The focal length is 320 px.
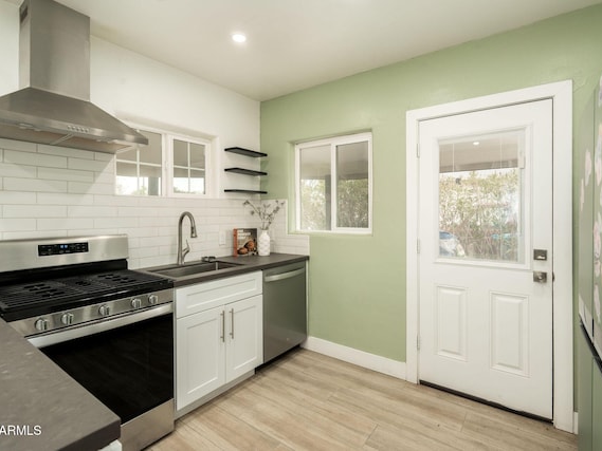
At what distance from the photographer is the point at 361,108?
110 inches

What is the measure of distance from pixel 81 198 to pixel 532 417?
331 centimetres

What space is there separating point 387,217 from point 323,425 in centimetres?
160

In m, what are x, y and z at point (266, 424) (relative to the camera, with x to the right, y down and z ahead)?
(-0.22, 1.28, 2.04)

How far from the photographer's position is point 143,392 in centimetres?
177

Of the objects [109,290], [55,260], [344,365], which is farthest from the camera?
[344,365]

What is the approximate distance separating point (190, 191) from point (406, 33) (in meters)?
2.14

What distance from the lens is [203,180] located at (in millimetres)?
3041

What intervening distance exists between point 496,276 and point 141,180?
2763 mm

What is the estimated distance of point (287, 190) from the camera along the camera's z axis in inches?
130

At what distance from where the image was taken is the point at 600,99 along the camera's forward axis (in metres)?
1.03

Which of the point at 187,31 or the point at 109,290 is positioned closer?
the point at 109,290

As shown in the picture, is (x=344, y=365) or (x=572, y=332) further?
(x=344, y=365)

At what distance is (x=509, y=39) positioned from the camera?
7.00 feet

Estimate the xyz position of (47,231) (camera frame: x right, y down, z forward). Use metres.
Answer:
(-1.56, 0.04, 1.97)

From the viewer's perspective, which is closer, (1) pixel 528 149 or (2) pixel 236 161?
(1) pixel 528 149

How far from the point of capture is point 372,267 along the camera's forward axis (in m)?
2.75

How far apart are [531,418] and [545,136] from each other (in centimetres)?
184

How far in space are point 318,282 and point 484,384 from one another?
1.53 metres

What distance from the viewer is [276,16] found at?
2013 mm

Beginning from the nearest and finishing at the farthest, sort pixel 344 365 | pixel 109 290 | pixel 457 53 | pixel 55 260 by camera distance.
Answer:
pixel 109 290 → pixel 55 260 → pixel 457 53 → pixel 344 365

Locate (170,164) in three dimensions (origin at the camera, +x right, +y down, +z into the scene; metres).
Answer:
(-1.12, -0.53, 2.75)

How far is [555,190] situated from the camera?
1.99 meters
